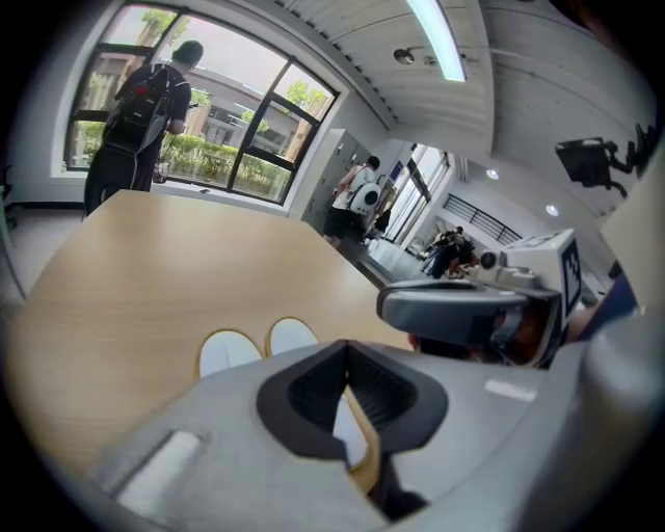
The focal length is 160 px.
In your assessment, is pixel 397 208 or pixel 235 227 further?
pixel 397 208

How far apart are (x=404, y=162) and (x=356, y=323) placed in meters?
4.000

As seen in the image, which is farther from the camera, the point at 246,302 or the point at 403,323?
the point at 246,302

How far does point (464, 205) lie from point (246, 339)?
8203mm

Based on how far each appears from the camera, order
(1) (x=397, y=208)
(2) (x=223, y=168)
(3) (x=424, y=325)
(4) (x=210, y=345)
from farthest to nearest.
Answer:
(1) (x=397, y=208) > (2) (x=223, y=168) > (4) (x=210, y=345) > (3) (x=424, y=325)

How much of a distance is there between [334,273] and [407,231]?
6450 millimetres

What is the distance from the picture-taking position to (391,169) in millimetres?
3010

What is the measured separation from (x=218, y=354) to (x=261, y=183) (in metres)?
2.529

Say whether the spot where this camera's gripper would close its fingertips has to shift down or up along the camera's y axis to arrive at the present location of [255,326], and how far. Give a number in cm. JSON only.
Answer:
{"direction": "down", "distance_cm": 6.0}

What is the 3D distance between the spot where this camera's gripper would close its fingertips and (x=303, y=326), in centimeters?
22.4

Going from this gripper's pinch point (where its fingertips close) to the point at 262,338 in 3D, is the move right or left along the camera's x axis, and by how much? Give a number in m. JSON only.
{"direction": "left", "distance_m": 0.137}

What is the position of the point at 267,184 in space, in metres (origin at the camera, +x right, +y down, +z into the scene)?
(-1.077, -1.225, 2.153)

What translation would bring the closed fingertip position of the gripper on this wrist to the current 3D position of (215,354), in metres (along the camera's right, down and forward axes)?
(-0.184, 0.079, 0.064)

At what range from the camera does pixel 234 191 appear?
1.881 meters

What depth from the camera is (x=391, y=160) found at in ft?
9.350

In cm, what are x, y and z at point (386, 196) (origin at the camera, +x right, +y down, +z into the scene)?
(97.5, -133.9, 292.7)

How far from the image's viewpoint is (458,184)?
5.345m

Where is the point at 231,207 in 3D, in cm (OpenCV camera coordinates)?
(-49.2, -26.1, 62.2)

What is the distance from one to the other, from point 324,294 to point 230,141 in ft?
7.735

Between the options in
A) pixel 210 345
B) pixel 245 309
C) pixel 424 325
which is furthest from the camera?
pixel 245 309

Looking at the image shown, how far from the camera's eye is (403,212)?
5.043 m

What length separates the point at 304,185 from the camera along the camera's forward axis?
6.775 feet

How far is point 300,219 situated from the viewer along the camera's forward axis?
6.913ft

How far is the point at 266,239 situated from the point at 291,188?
2.107 metres

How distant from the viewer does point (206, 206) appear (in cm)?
51.4

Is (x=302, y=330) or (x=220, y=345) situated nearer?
(x=220, y=345)

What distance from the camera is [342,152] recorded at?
180.1 centimetres
